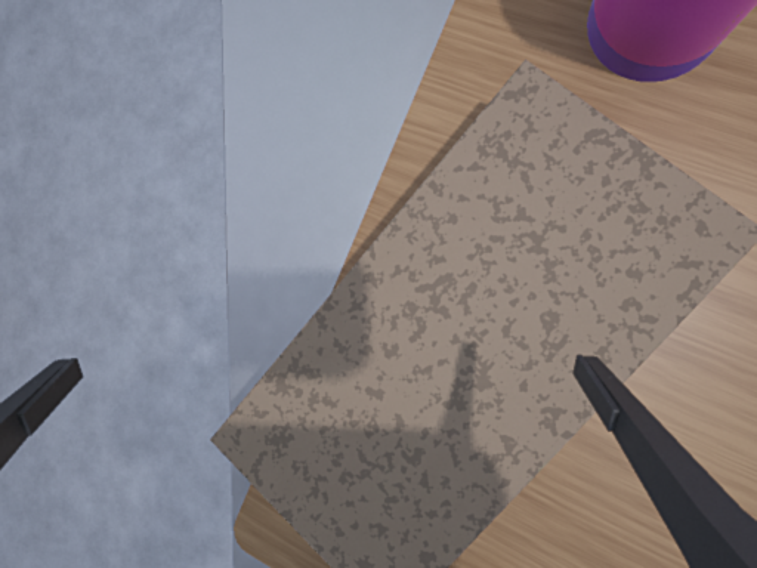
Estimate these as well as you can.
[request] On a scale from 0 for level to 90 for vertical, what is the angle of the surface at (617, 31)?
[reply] 90 deg
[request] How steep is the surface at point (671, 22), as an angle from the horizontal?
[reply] 90 deg
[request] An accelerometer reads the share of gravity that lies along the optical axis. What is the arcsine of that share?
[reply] 78 deg
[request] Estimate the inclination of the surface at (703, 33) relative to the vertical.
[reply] 0 deg
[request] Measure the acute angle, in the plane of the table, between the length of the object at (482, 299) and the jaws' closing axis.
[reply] 49 deg
